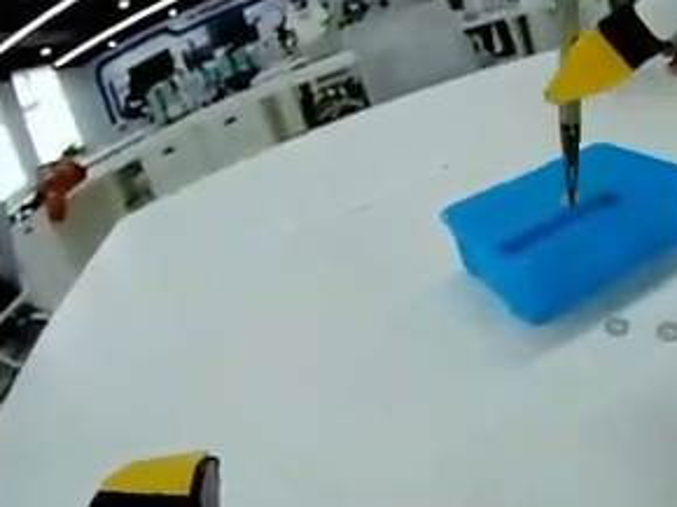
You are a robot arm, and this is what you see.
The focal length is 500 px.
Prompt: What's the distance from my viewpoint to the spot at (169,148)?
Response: About 267.7 cm.

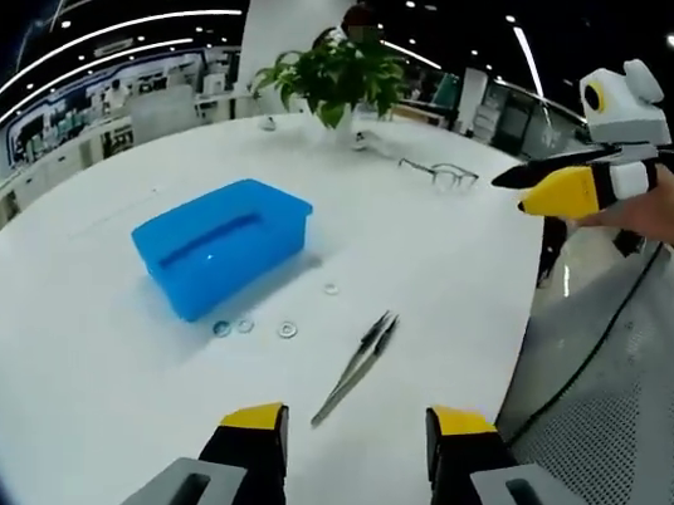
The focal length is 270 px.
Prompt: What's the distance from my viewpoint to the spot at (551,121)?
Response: About 357.3 cm.

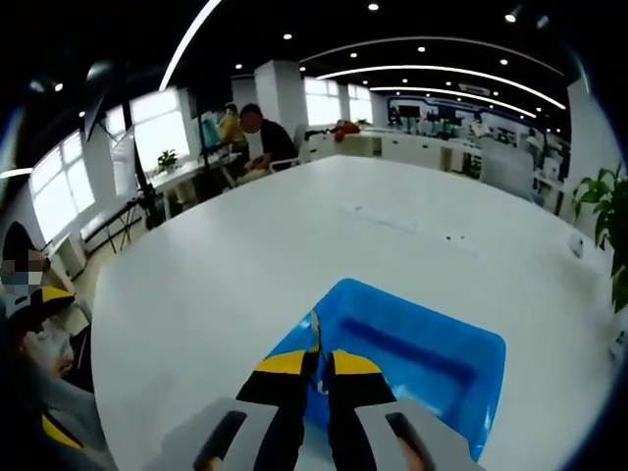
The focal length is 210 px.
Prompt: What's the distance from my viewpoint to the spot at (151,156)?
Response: About 266.1 cm.

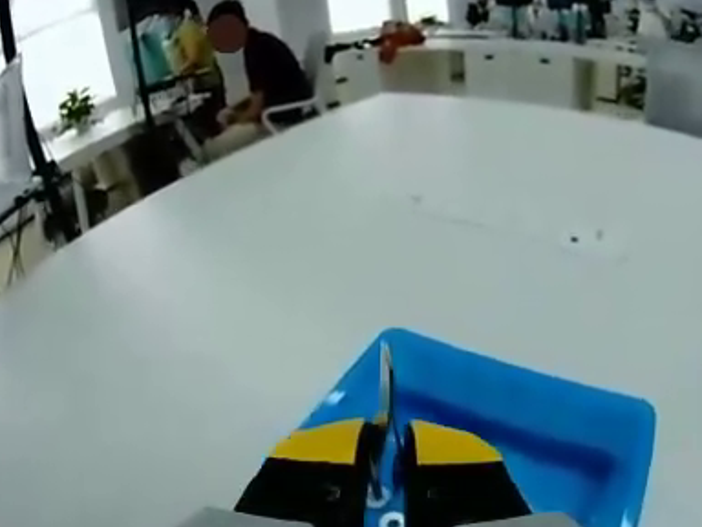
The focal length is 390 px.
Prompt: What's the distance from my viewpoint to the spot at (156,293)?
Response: About 39.6 cm.

